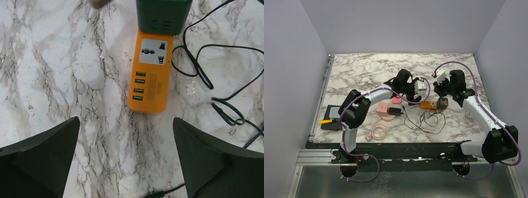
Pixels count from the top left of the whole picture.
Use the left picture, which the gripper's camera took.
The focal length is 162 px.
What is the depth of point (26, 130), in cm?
24.0
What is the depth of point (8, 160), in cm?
6.5
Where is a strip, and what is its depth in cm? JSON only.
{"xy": [150, 76], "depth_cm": 20.6}
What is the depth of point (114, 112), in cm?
23.4
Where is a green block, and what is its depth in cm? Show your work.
Position in the image: (164, 14)
Endpoints: (137, 17), (186, 17)
Size in pixels = 186 - 137 = 49 px
Real size: about 5.5 cm
Distance = focal length * real size / size in pixels = 162 * 5.5 / 49 = 18.2 cm
